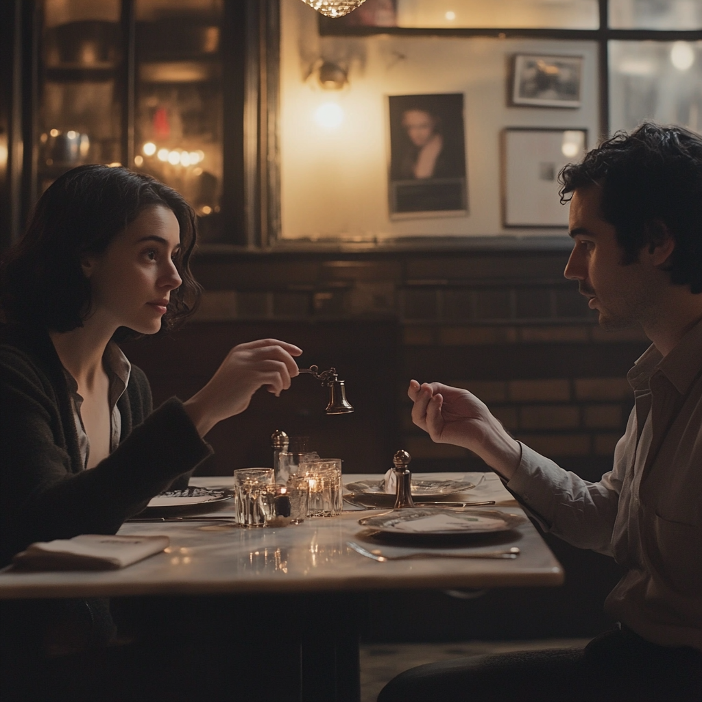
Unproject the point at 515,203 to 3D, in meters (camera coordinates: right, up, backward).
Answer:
(0.82, 0.74, -4.05)

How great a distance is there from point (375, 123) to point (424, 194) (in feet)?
1.42

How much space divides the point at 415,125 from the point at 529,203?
691 millimetres

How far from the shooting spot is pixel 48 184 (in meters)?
4.12

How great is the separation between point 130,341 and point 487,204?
2416mm

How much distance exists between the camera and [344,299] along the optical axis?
158 inches

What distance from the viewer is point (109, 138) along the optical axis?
4.09 metres

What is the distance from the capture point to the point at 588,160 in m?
1.75

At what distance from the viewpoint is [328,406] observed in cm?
172

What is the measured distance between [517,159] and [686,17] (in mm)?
1137

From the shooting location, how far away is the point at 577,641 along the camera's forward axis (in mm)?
3092

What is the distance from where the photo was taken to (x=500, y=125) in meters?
4.05

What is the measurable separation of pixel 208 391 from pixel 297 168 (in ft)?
9.33

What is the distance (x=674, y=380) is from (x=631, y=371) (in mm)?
204

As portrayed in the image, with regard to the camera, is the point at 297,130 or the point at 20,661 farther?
the point at 297,130

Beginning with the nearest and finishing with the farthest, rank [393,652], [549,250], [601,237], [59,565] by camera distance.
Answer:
[59,565] → [601,237] → [393,652] → [549,250]

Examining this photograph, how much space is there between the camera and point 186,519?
1523 mm

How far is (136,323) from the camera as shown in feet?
5.91

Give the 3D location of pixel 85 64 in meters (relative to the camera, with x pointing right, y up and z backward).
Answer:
(-1.34, 1.45, -4.09)

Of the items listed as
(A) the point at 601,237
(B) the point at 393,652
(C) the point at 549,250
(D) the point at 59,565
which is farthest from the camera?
(C) the point at 549,250

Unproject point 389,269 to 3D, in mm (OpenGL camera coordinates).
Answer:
(188, 402, -4012)

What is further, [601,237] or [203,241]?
[203,241]

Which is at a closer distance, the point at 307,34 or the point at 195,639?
the point at 195,639
